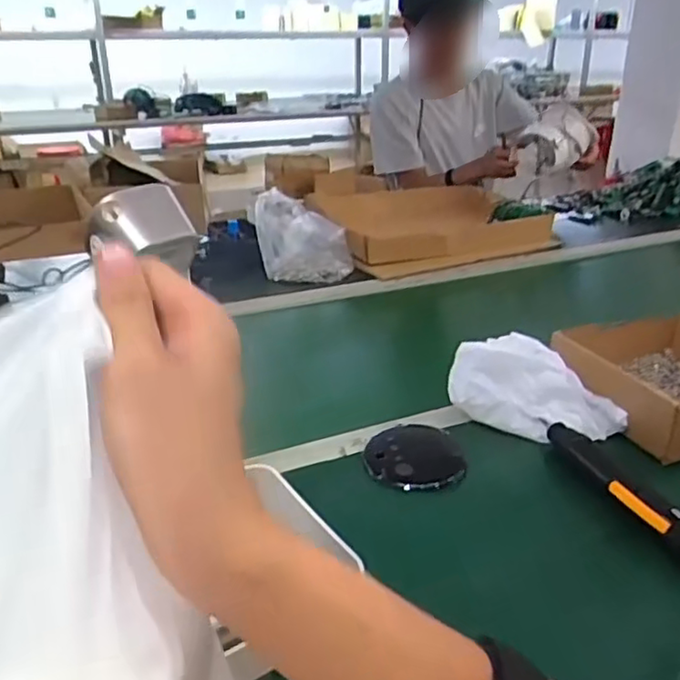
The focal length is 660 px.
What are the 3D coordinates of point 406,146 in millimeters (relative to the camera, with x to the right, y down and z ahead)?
(175, -507, 1721)

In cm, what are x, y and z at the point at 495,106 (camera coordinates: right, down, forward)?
(41.7, -62.7, 176.2)

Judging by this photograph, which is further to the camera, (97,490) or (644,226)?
(644,226)

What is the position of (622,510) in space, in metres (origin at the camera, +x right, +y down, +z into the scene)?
(0.245, 0.149, 0.571)

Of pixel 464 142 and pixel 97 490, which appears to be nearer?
pixel 97 490

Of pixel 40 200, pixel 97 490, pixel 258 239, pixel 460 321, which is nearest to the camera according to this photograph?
pixel 97 490

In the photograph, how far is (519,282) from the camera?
1.699 meters

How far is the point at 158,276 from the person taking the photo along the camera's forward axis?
0.274 meters

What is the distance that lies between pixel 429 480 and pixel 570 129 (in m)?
1.094

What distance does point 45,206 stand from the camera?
2184 mm

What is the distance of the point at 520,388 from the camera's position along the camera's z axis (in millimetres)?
725

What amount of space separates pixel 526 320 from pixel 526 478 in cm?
113.6

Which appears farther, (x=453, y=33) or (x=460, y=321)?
(x=460, y=321)

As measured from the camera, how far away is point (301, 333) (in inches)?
46.63

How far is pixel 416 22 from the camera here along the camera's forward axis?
157.0 cm

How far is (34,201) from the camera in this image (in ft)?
7.111

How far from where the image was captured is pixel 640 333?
0.891 metres

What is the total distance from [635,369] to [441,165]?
3.374ft

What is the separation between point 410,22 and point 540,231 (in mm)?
645

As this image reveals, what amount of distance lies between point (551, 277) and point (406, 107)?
570mm

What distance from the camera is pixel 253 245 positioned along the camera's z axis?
1205 mm

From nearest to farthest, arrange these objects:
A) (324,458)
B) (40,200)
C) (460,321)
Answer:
(324,458)
(460,321)
(40,200)

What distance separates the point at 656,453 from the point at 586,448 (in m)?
0.078
